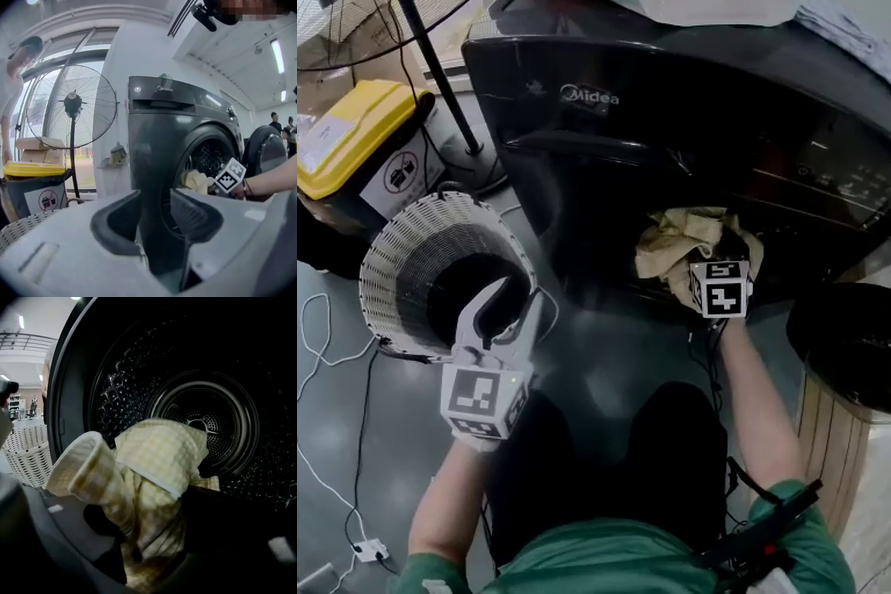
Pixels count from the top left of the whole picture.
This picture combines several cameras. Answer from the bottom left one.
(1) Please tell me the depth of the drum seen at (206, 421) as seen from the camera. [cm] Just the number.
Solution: 35.9
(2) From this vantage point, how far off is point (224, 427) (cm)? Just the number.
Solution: 31.3
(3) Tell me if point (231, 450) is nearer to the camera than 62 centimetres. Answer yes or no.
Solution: Yes
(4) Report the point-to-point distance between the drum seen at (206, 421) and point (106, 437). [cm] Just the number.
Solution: 44.1
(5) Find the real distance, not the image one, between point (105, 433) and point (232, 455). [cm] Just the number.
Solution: 53.8
